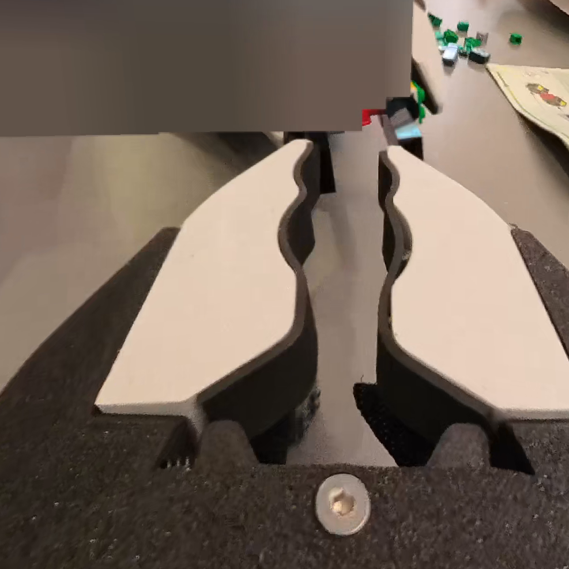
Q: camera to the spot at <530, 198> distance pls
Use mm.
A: The camera is 250 millimeters from the spot at <530, 198>.
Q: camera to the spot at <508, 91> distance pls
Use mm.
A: The camera is 330 millimeters from the spot at <508, 91>.
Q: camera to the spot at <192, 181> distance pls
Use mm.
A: The camera is 262 millimeters from the spot at <192, 181>.
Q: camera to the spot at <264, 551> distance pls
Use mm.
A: The camera is 53 millimeters from the spot at <264, 551>.
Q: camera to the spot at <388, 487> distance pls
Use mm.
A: The camera is 56 millimeters from the spot at <388, 487>.
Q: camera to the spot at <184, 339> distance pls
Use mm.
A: The camera is 78 millimeters from the spot at <184, 339>.
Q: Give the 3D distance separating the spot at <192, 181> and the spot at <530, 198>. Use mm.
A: Somewhere around 194 millimeters.
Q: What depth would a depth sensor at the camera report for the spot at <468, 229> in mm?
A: The spot at <468, 229> sits about 90 millimeters away.
